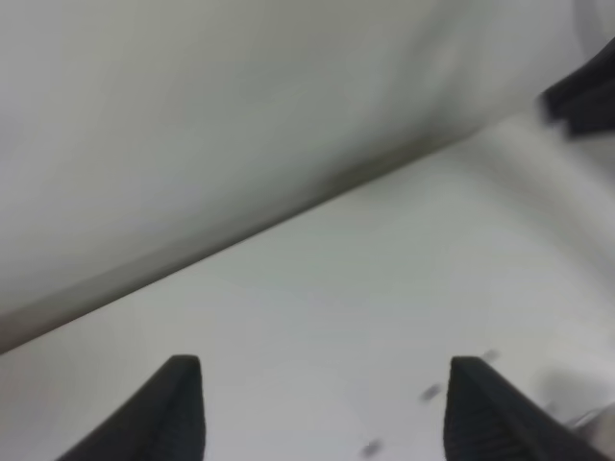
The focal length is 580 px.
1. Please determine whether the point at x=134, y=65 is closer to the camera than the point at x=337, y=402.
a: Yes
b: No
a
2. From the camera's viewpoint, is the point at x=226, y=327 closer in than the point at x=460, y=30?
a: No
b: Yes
b
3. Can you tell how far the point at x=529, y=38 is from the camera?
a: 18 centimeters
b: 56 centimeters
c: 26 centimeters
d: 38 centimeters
b
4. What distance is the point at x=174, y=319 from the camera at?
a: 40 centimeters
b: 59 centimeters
a
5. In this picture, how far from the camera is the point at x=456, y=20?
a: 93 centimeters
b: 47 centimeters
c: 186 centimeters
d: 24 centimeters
b
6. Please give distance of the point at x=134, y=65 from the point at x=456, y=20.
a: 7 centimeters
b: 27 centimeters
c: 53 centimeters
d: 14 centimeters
b
